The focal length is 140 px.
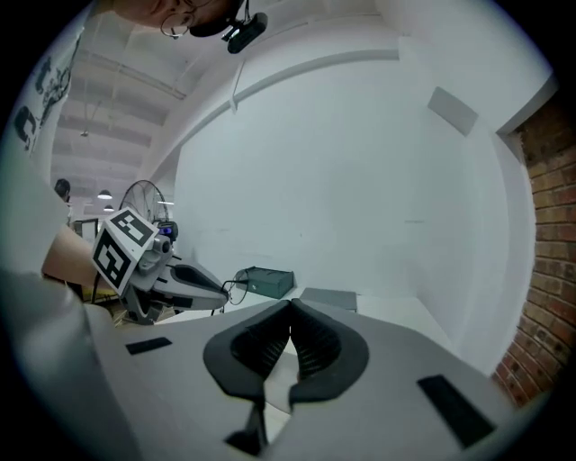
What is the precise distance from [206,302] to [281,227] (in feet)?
1.89

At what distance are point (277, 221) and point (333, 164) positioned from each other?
407 mm

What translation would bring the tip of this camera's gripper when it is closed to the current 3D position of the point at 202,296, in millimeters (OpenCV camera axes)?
(-113, 40, 50)

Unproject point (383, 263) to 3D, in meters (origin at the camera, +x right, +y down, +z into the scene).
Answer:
(0.406, 0.147, 0.506)

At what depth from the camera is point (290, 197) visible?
698 mm

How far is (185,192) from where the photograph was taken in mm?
1249

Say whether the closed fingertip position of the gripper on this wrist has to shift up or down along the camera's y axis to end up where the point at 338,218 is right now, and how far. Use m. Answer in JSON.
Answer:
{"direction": "up", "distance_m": 0.102}

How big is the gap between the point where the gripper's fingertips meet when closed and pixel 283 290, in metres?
0.55

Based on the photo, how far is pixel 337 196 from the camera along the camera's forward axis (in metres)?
0.59

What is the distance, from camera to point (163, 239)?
6.42 inches

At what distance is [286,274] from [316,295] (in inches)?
7.14

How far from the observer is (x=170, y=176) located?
2177 millimetres

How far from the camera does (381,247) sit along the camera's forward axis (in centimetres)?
51.3

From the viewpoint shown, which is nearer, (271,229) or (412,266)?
(412,266)

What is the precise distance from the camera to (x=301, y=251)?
669 mm

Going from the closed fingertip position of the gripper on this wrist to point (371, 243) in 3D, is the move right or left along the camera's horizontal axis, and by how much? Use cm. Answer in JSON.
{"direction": "right", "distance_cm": 36.0}

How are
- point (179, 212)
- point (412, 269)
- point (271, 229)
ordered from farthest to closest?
point (179, 212) → point (271, 229) → point (412, 269)

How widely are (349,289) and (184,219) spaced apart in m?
1.59

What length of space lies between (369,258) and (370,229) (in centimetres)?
12.9

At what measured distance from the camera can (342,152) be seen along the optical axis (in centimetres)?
58.4

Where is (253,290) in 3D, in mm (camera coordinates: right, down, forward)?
(-178, 302, 625)

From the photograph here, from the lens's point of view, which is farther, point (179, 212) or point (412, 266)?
point (179, 212)

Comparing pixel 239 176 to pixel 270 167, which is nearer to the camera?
pixel 270 167

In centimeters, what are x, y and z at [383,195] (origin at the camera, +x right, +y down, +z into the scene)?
(40.9, -14.5, 50.9)

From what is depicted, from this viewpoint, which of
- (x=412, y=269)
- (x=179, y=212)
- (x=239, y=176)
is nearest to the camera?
(x=412, y=269)

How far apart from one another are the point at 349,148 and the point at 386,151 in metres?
0.18

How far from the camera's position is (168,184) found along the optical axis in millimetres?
2461
